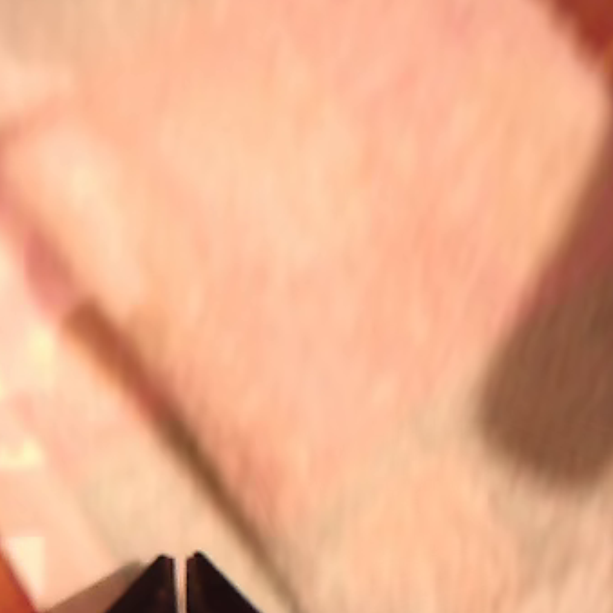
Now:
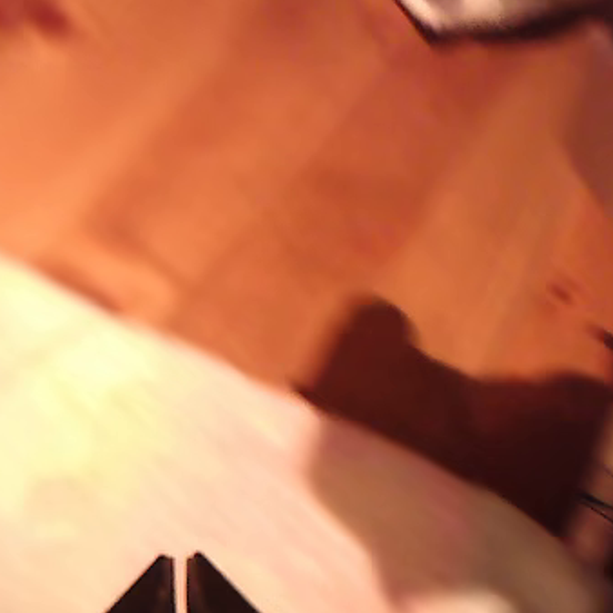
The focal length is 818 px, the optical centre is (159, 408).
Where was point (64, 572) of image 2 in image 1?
[337, 140]
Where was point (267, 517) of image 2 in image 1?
[574, 120]
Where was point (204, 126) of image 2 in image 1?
out of view
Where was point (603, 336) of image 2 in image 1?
out of view
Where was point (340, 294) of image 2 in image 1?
out of view
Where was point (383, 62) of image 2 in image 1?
out of view
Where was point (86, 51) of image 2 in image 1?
out of view
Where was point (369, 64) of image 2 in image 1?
out of view
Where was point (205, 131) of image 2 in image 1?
out of view
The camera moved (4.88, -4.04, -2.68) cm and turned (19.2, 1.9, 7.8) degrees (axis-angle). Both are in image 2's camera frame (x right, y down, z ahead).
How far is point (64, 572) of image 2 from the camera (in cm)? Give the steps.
Same point in image 1: (337, 140)
Lens distortion: small
Without the rotation = (337, 140) rotated by (-19.2, -1.9, -7.8) degrees = (282, 405)
Shift in x = 282 - 64 = 218 px
Pixels from centre = 282 - 159 = 123 px
Depth = (focal length × move right - pixels from centre × move ahead) / shift = (818 × 4.88 - 123 × (-2.68)) / 218 = (3991.84 - (-329.64)) / 218 = 4321.48 / 218 = 19.8 cm
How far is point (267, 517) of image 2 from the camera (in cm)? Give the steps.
Same point in image 1: (574, 120)
Lens distortion: small
Without the rotation = (574, 120) rotated by (-19.2, -1.9, -7.8) degrees = (493, 360)
Shift in x = 493 - 267 = 226 px
Pixels from centre = 493 - 159 = 334 px
Depth = (focal length × move right - pixels from centre × move ahead) / shift = (818 × 4.88 - 334 × (-2.68)) / 226 = (3991.84 - (-895.12)) / 226 = 4886.96 / 226 = 21.6 cm
